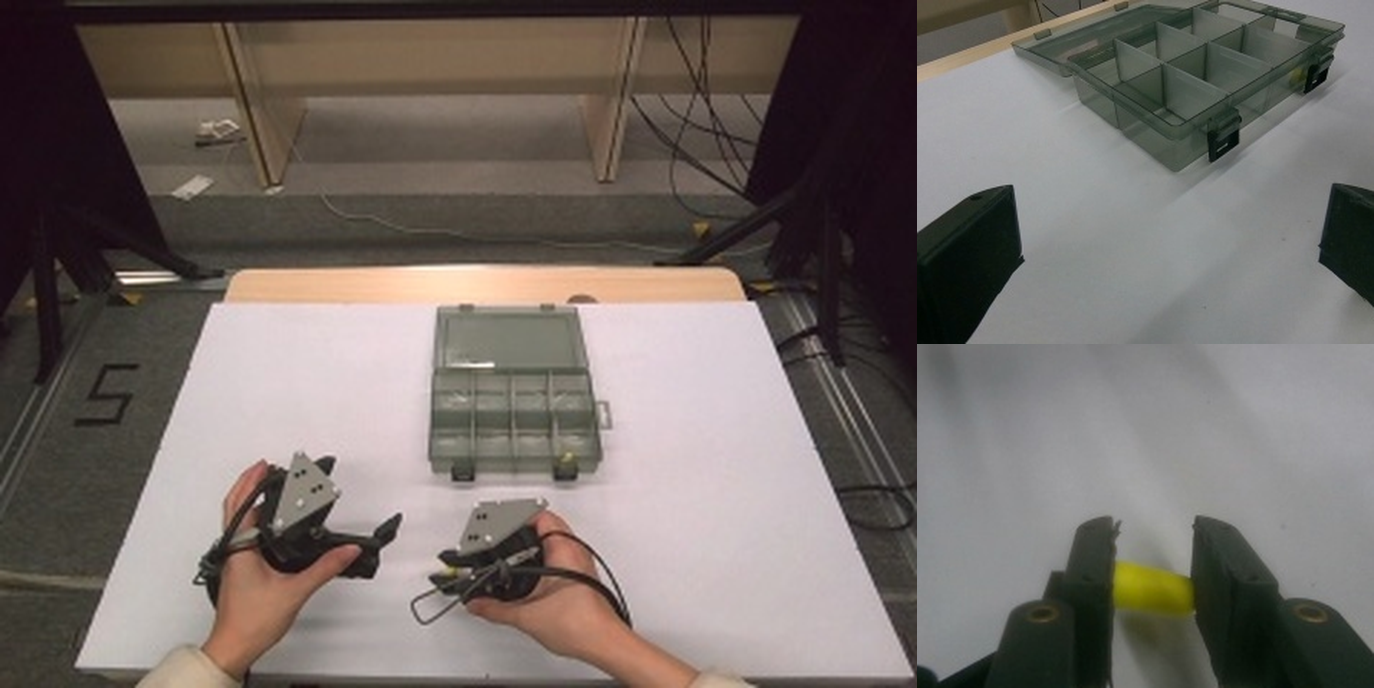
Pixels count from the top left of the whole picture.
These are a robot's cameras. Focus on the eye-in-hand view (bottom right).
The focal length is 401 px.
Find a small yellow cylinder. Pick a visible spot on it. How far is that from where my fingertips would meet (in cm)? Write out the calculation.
Where the fingertips would meet: at (1150, 546), depth ≈ 11.2 cm
Small yellow cylinder: at (1152, 588), depth ≈ 8.7 cm
Ahead = object depth - fingertip depth = 8.7 - 11.2 = -2.5 cm
Right of the fingertips ≈ -0.1 cm
Down from the fingertips ≈ 0.7 cm
Total distance = sqrt(ahead^2 + right^2 + down^2) = sqrt((-2.5)^2 + (-0.1)^2 + 0.7^2) = 2.6 cm
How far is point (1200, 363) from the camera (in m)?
0.173
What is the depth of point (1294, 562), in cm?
12.5
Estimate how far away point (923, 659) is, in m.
0.115
